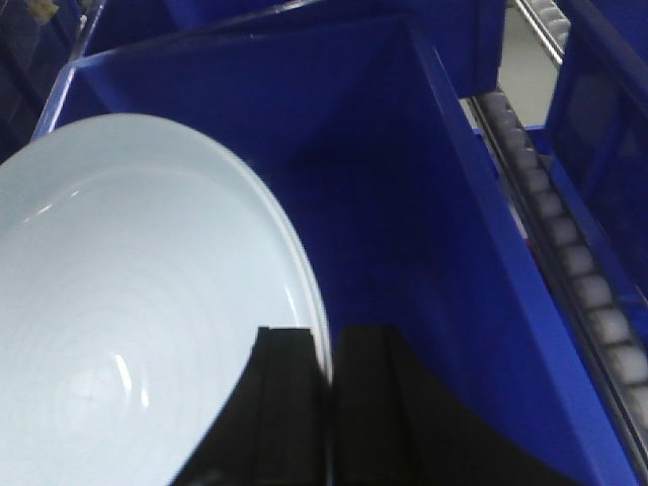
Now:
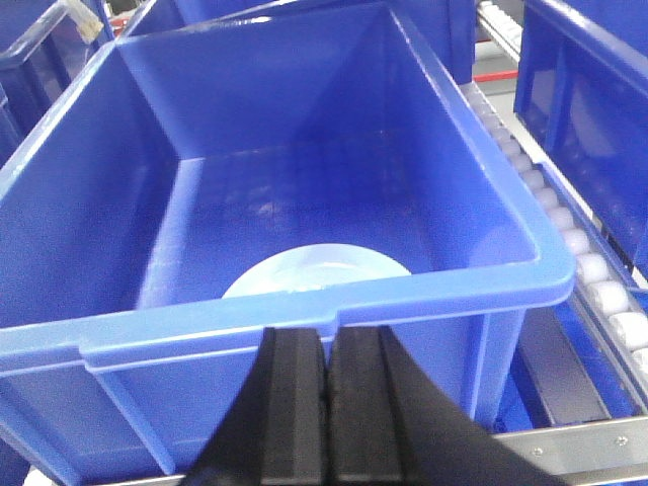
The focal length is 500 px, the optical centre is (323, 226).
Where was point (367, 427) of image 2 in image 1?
on the gripper
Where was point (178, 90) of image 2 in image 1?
[156, 112]
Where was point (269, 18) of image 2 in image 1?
[266, 35]
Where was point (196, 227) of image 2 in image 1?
hidden
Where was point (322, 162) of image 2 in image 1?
[325, 195]
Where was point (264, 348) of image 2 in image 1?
on the gripper
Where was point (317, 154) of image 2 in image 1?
[319, 182]
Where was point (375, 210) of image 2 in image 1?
[388, 271]
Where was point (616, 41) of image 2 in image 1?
out of view
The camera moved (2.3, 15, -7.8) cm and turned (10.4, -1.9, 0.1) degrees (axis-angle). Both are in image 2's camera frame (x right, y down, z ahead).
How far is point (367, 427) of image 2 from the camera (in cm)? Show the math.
In image 1: it moves with the camera, so can't triangulate
Depth ≈ 8.0 cm
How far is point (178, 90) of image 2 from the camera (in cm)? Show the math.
In image 1: (156, 112)
Lens distortion: small
Corrected for the turn = (156, 112) rotated by (-10.4, 1.9, -0.1) degrees = (178, 206)
Disparity in y = 206 − 90 = 116 px
Pixels from centre = 206 − 226 = -20 px
Depth = (focal length × move down − pixels from centre × move ahead) ÷ disparity = (500 × 15 − (-20) × (-7.8)) ÷ 116 = (7500 − 156) ÷ 116 = 7344 ÷ 116 = 63.3 cm
